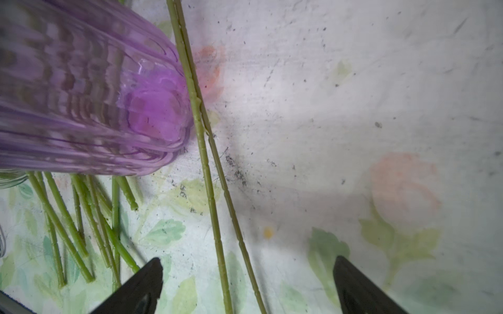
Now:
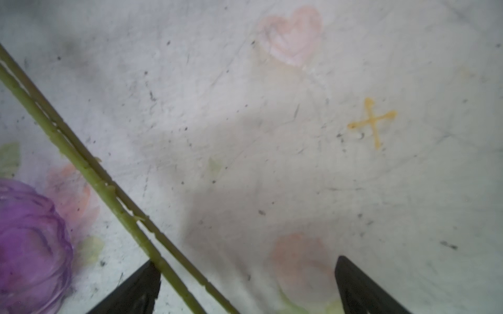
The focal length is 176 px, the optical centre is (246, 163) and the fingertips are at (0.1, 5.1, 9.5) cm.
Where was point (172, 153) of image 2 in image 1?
[303, 51]
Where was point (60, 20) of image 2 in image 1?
out of view
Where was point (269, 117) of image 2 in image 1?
[423, 28]
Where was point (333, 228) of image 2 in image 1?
[457, 159]
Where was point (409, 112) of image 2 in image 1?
out of view
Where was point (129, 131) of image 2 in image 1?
[268, 24]
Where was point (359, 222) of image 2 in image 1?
[493, 160]
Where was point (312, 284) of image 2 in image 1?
[409, 206]
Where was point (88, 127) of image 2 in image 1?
[232, 15]
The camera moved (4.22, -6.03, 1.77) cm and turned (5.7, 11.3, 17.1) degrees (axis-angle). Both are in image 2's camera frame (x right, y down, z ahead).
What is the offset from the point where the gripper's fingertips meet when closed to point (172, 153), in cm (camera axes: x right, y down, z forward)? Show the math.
Same point in image 1: (303, 51)
Lens distortion: small
Without the rotation = (303, 51) rotated by (-5.7, -11.3, -17.1) degrees = (235, 71)
Parallax in y = 71 − 153 = -82 px
Pixels from centre = 71 − 163 = -92 px
Depth = (focal length × move down − pixels from centre × move ahead) ÷ parallax = (176 × (-6.03) − (-92) × 1.77) ÷ (-82) = (-1061.28 − (-162.84)) ÷ (-82) = -898.44 ÷ (-82) = 11.0 cm
Right of the camera = (x − centre x) × depth ÷ focal length = (172 − 246) × 11.0 ÷ 176 = -4.6 cm
Down from the camera = (y − centre y) × depth ÷ focal length = (153 − 163) × 11.0 ÷ 176 = -0.6 cm
From the fingertips = (right, down, depth) − fingertips = (-4.6, -0.6, 11.0) − (0.1, 5.1, 9.5) = (-4.7, -5.7, 1.5) cm
Is that point where the fingertips would close? no
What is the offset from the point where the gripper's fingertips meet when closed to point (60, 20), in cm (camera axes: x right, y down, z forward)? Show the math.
Same point in image 1: out of view, so can't triangulate
Depth ≈ 12.7 cm
Right of the camera ≈ -13.4 cm
Down from the camera ≈ -9.7 cm
From the fingertips = (right, down, depth) − fingertips = (-13.4, -9.7, 12.7) − (0.1, 5.1, 9.5) = (-13.5, -14.8, 3.2) cm
Is that point where the fingertips would close? no
